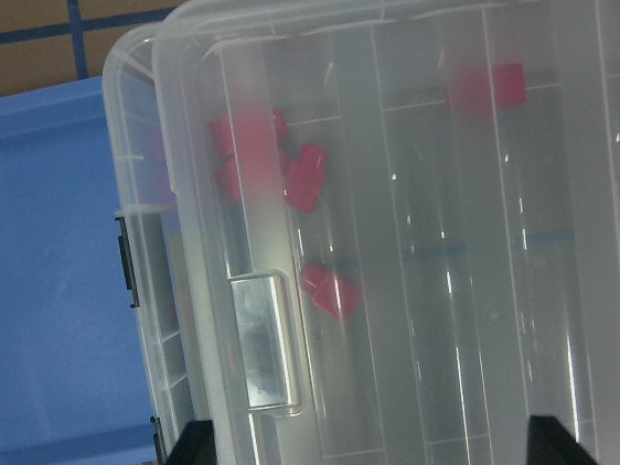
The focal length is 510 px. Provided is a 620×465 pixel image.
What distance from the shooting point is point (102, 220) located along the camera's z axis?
1.473 feet

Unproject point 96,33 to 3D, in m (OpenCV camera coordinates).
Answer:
(-0.181, -0.169, 0.443)

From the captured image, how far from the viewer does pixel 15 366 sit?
46.0cm

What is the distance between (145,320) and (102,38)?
1.014 ft

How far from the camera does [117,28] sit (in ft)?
1.451

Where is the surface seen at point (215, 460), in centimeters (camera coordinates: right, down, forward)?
(-2.7, 6.6, 14.7)

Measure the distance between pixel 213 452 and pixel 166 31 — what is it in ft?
0.604

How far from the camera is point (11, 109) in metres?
0.423

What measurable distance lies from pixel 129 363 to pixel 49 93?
234mm

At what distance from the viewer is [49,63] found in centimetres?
44.7

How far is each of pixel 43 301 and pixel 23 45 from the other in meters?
0.221

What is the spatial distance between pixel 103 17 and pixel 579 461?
469 millimetres

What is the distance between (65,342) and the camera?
1.498 ft

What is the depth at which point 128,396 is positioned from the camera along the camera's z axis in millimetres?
454

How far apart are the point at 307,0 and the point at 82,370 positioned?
37.8 cm

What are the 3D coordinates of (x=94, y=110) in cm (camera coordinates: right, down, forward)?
(-17.9, -10.1, 43.3)

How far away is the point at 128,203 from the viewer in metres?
0.232

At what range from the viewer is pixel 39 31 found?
1.462ft
